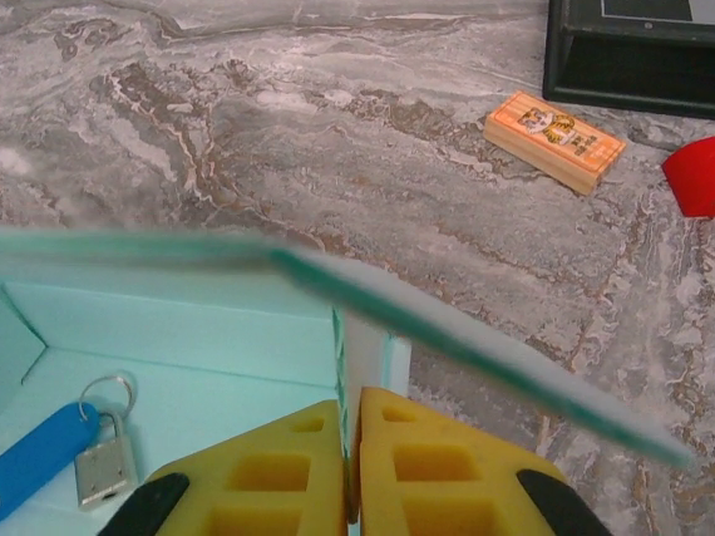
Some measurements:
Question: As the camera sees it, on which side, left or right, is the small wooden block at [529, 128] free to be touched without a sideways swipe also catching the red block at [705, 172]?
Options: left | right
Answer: left

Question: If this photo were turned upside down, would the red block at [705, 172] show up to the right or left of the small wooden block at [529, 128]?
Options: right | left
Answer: left

